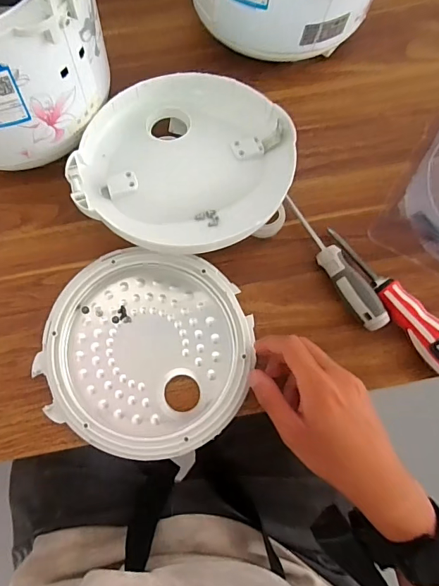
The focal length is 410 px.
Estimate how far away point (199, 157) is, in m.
0.393
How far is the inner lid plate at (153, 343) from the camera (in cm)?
39.0
